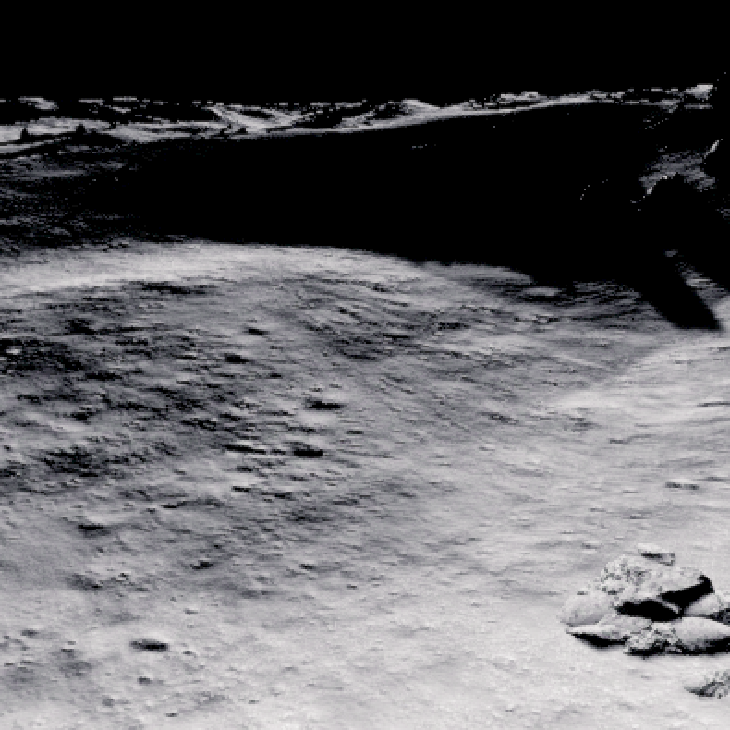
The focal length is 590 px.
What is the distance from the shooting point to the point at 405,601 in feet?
39.8

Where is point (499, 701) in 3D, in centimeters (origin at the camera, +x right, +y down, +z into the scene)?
(214, 529, 916)

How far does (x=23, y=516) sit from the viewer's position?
1603 centimetres

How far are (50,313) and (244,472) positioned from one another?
19.2 metres

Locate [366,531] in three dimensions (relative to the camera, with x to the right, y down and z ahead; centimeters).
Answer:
(8, 419, 1483)

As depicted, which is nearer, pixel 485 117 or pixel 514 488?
pixel 514 488

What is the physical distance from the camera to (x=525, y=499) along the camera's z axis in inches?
619

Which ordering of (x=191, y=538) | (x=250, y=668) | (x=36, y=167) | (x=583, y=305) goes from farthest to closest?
(x=36, y=167) > (x=583, y=305) > (x=191, y=538) > (x=250, y=668)

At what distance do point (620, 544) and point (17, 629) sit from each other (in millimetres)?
12774

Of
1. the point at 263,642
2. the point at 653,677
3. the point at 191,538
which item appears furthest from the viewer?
the point at 191,538

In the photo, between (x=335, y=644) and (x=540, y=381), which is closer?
(x=335, y=644)

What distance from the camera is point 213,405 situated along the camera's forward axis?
2162 cm

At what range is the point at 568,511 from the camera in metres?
14.7

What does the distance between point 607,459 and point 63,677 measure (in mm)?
14333

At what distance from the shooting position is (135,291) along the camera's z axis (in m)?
34.1

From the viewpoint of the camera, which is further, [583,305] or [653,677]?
[583,305]

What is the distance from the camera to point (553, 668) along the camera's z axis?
964cm

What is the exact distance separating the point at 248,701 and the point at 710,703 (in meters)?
7.21

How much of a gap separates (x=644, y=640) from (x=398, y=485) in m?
8.00

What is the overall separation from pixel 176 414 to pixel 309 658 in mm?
12199

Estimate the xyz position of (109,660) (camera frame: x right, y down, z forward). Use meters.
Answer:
(-4.75, 5.56, 11.30)

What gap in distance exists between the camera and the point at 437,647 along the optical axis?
10607 mm

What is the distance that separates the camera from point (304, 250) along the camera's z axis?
143 feet
